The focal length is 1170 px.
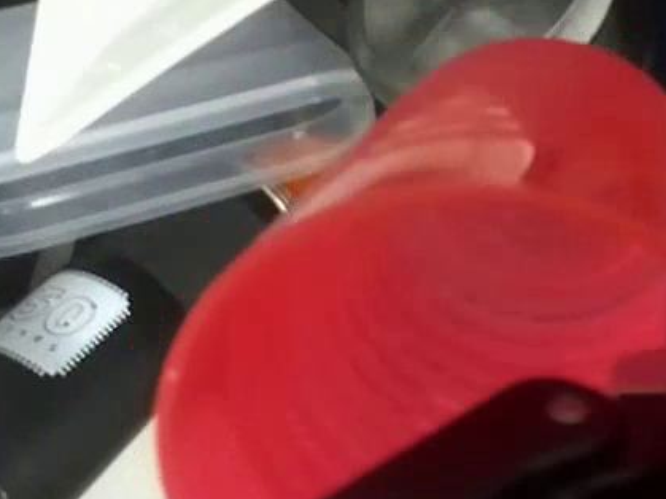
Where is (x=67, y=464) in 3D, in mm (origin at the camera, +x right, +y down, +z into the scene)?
(-104, 86, 502)

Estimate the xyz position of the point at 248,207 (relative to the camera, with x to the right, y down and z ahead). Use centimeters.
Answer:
(-3.9, -2.1, 58.6)

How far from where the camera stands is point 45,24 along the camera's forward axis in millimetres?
350

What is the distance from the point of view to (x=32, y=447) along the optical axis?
0.49 meters

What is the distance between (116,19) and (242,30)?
118 mm

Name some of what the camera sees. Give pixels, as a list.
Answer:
- cup (460,247)

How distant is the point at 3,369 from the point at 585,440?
41.7 centimetres

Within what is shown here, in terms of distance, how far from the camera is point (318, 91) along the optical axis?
1.436 feet

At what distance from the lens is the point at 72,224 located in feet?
1.84

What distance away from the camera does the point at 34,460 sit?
0.49 meters

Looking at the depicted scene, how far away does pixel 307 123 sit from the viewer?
1.870ft

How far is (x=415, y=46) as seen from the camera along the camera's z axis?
0.38m

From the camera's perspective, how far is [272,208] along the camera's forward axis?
0.59 meters
